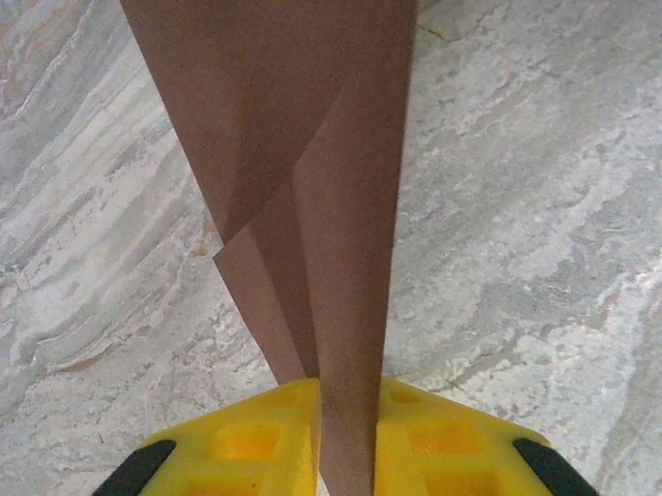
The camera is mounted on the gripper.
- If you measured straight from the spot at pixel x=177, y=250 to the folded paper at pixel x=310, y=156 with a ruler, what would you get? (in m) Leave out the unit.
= 0.048
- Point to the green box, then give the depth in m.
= Not in frame.
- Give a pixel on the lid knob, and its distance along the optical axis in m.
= Not found.
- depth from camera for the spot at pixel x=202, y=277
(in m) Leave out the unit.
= 0.114
